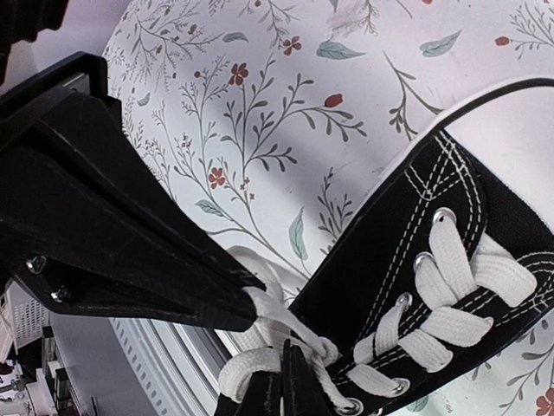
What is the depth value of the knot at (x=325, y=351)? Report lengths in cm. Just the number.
9.3
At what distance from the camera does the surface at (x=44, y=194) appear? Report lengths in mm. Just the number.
52
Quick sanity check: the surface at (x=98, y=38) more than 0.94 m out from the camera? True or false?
false
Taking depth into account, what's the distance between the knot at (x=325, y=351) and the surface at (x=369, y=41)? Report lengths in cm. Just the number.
15.7
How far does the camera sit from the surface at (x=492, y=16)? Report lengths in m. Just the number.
0.104
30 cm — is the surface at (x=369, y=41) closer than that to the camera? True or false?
true
